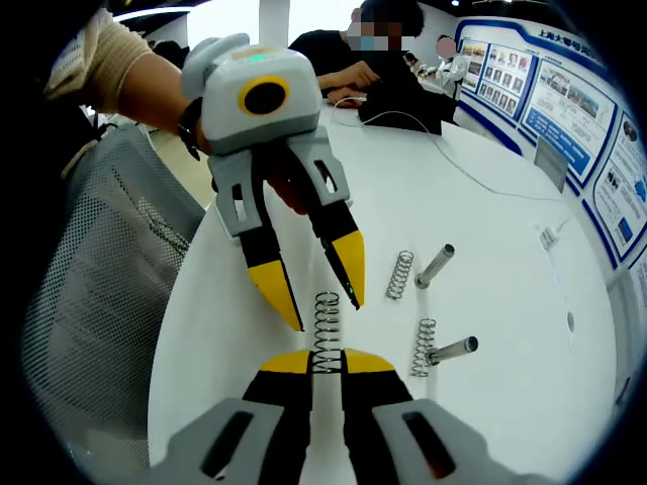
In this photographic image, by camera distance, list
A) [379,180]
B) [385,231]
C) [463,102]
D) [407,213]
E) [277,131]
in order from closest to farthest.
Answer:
1. [277,131]
2. [385,231]
3. [407,213]
4. [379,180]
5. [463,102]

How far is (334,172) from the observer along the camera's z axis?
0.453 ft

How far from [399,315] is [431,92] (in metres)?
0.477

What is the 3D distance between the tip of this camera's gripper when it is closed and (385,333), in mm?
66

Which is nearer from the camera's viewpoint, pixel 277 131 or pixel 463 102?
pixel 277 131

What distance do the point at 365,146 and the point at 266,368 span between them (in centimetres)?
38.4

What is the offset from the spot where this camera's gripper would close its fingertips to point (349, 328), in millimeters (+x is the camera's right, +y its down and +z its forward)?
(15, 5, 47)

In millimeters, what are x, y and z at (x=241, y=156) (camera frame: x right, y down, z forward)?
(-59, -64, 127)

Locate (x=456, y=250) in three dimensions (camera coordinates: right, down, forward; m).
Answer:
(0.160, 0.000, 0.231)

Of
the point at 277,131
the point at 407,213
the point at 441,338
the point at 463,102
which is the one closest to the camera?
the point at 277,131

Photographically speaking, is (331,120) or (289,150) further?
(331,120)

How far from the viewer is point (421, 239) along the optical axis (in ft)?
0.771

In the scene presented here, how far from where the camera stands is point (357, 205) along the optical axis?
260mm

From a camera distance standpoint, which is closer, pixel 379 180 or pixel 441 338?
pixel 441 338

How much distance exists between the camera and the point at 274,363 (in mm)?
83

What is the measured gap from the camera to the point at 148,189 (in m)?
0.170

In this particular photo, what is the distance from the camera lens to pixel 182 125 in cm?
14.8

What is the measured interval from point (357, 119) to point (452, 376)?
0.527 metres

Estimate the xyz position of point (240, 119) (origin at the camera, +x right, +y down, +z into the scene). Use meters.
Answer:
(-0.050, -0.074, 0.098)

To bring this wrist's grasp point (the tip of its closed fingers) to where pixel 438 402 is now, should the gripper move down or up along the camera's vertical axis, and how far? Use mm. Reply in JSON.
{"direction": "down", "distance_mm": 72}

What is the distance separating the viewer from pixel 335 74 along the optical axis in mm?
436

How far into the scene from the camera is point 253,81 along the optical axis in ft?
0.250

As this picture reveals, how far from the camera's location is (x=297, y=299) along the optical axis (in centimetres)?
18.5

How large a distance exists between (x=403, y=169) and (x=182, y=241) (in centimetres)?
35.7

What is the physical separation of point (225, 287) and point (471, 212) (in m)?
0.349

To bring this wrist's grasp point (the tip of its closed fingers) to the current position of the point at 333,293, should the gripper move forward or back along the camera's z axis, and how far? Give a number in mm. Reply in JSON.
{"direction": "forward", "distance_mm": 61}

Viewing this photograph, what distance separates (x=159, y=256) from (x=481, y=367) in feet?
1.300
